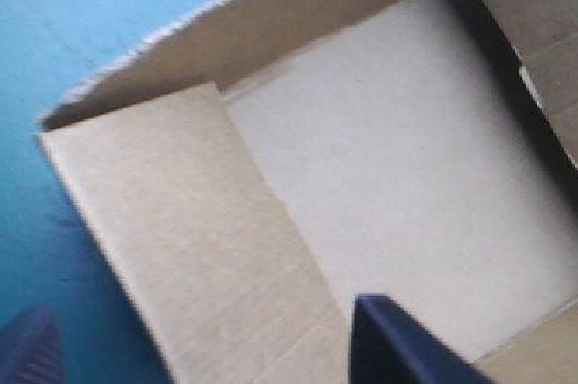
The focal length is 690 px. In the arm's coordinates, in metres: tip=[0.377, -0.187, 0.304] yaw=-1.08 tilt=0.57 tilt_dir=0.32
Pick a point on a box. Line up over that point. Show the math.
Box: at (333, 136)
Spot straight below the gripper: (155, 322)
Gap right in the picture ≈ 0.090 m
Gap up in the picture ≈ 0.089 m
Picture right, in the arm's axes = (cos(yaw), sin(yaw)) = (cos(-1.08), sin(-1.08)) = (0.471, -0.882)
Picture up, in the arm's axes = (-sin(yaw), cos(yaw)) = (0.882, 0.471)
Move = gap right × picture right + gap up × picture up = 0.090 × (0.471, -0.882) + 0.089 × (0.882, 0.471) = (0.121, -0.037) m
Goal = tip + move = (0.377, -0.187) + (0.121, -0.037) = (0.498, -0.224) m
Length of the move = √(0.121² + (-0.037)²) = 0.127 m
Already lined up (within 0.02 m)? 0.127 ≥ 0.02, so no
